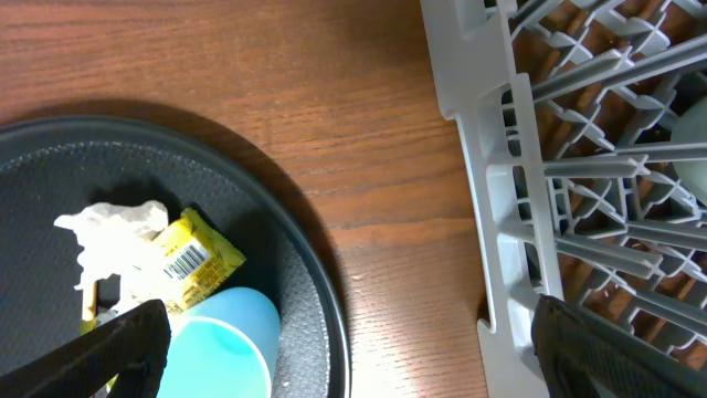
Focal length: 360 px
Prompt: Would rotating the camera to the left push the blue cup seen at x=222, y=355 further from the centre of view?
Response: No

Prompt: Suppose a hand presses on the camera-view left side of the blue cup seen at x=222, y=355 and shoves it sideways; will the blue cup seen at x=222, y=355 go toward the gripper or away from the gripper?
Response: Toward the gripper

